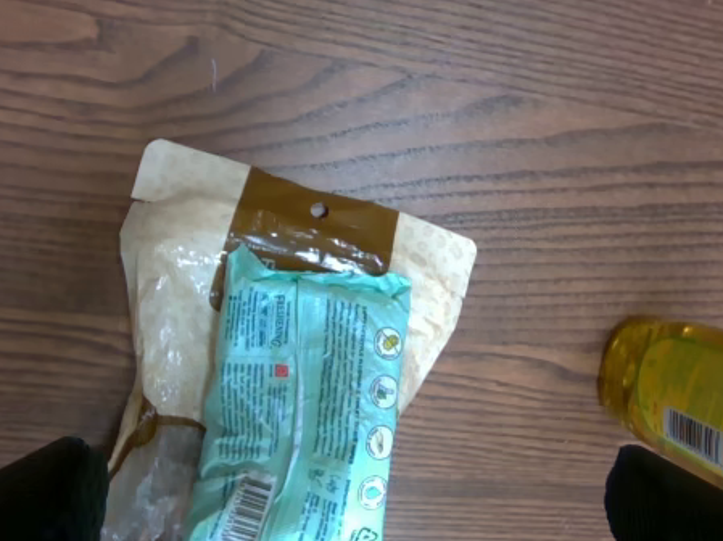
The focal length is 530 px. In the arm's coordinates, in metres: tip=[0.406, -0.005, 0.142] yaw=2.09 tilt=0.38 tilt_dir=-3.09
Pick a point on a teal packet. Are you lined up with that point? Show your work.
Teal packet: pixel (300, 411)
Going straight down, the gripper lands at: (297, 339)
Gap right in the image ≈ 0.002 m
Gap up in the image ≈ -0.027 m
Image right, in the arm's axes = (cos(yaw), sin(yaw)) = (cos(2.09), sin(2.09)) = (-0.496, 0.868)
Image up, in the arm's axes = (-sin(yaw), cos(yaw)) = (-0.868, -0.496)
Move = gap right × image right + gap up × image up = 0.002 × (-0.496, 0.868) + (-0.027) × (-0.868, -0.496) = (0.022, 0.015) m
New position = tip + move = (0.406, -0.005) + (0.022, 0.015) = (0.428, 0.010) m
Distance to move = √(0.022² + 0.015²) = 0.027 m
Lined up (within 0.02 m)? 0.027 ≥ 0.02, so no
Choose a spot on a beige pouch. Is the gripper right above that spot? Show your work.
Beige pouch: pixel (171, 284)
Going straight down, the gripper lands at: (297, 339)
Gap right in the image ≈ -0.048 m
Gap up in the image ≈ 0.019 m
Image right, in the arm's axes = (cos(yaw), sin(yaw)) = (cos(2.09), sin(2.09)) = (-0.496, 0.868)
Image up, in the arm's axes = (-sin(yaw), cos(yaw)) = (-0.868, -0.496)
Move = gap right × image right + gap up × image up = -0.048 × (-0.496, 0.868) + 0.019 × (-0.868, -0.496) = (0.007, -0.051) m
New position = tip + move = (0.406, -0.005) + (0.007, -0.051) = (0.413, -0.056) m
Distance to move = √(0.007² + (-0.051)²) = 0.051 m
Lined up (within 0.02 m)? 0.051 ≥ 0.02, so no
